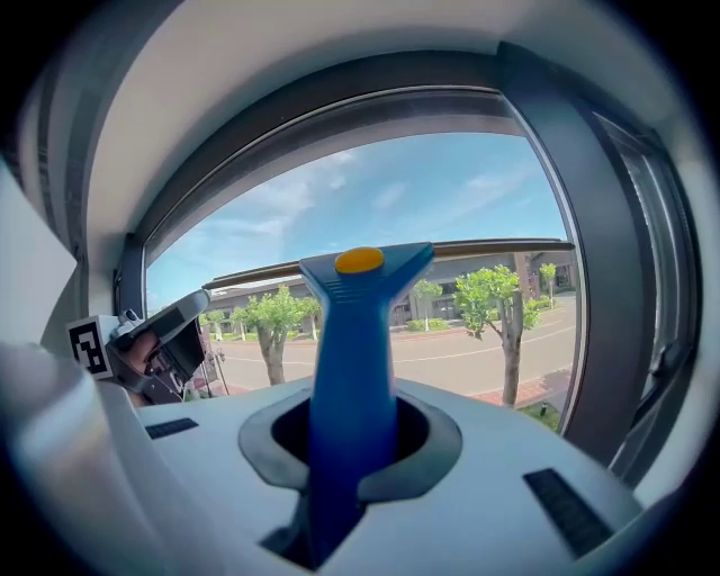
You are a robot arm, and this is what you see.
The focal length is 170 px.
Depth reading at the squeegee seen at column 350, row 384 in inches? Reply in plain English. The distance between the lens and the squeegee seen at column 350, row 384 is 2.7 inches.
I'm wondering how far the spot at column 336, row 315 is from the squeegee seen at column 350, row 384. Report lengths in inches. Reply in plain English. The Euclidean distance from the squeegee seen at column 350, row 384 to the spot at column 336, row 315 measures 1.3 inches.
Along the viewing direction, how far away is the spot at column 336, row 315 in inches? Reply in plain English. The depth of the spot at column 336, row 315 is 3.3 inches.
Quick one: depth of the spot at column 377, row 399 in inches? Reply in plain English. The depth of the spot at column 377, row 399 is 2.6 inches.
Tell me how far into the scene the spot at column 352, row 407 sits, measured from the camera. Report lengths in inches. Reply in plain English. The spot at column 352, row 407 lies at roughly 2.5 inches from the camera.
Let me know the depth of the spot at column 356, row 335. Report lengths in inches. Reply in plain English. The camera is separated from the spot at column 356, row 335 by 3.0 inches.
